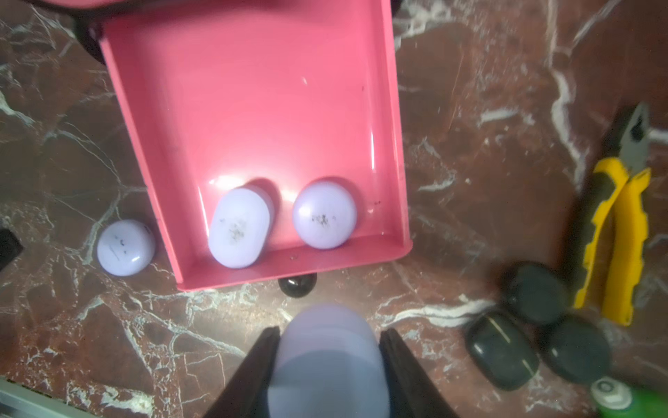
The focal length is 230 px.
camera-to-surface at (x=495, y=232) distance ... 21.7 cm.
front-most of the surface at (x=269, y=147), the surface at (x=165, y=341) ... The surface at (x=269, y=147).
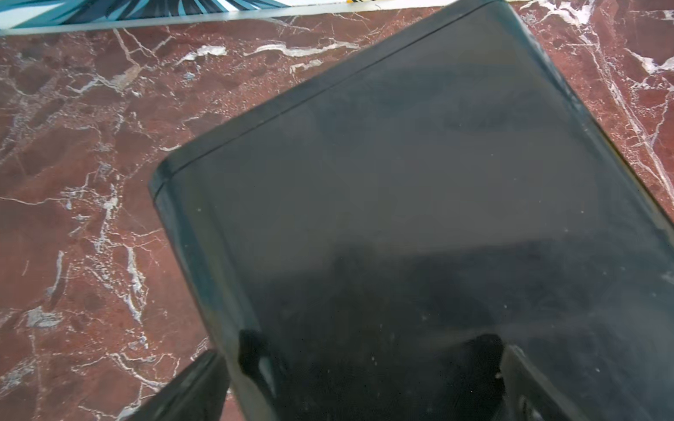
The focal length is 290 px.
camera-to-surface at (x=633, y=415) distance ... 8.8 cm.
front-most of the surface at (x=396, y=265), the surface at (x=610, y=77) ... The surface at (x=396, y=265).
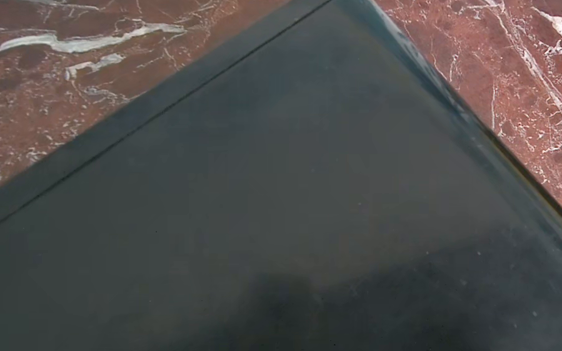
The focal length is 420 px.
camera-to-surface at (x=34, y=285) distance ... 14.0 cm.
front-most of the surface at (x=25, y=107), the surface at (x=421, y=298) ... The surface at (x=421, y=298).
